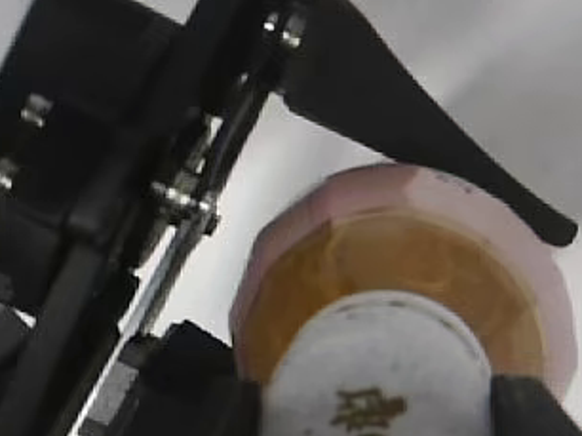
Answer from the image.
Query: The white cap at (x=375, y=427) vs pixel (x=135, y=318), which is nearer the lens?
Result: white cap at (x=375, y=427)
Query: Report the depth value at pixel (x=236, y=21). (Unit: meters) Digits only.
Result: 0.181
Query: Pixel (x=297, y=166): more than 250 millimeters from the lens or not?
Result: Yes
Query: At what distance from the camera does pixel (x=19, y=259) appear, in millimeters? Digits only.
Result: 173
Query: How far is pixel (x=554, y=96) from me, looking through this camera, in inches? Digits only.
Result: 12.3
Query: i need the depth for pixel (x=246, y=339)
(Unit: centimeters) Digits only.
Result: 15.5
